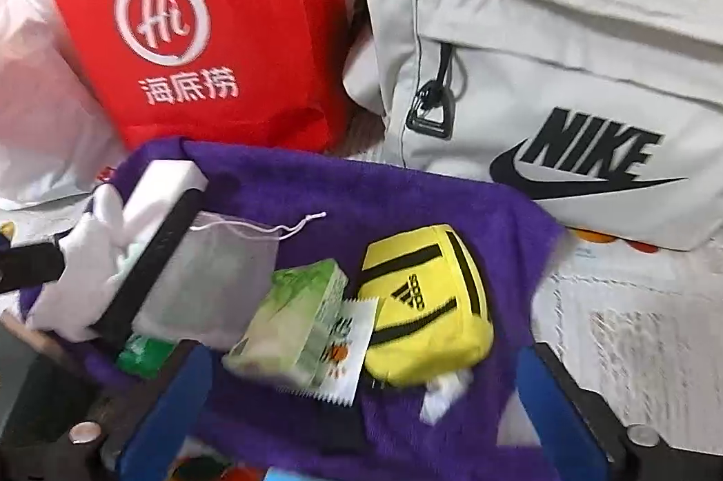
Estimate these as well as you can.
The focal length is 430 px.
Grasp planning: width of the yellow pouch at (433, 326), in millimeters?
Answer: Around 61 mm, I'd say.
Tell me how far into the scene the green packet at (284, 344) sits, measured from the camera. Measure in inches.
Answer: Depth: 8.6 in.
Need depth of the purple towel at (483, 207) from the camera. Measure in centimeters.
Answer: 27.8 cm.
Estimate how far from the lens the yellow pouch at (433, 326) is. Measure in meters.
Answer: It's about 0.209 m away.
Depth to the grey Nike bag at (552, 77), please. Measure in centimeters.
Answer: Close to 23.1 cm.
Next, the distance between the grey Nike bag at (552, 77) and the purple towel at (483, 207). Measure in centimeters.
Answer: Best guess: 9.8 cm.
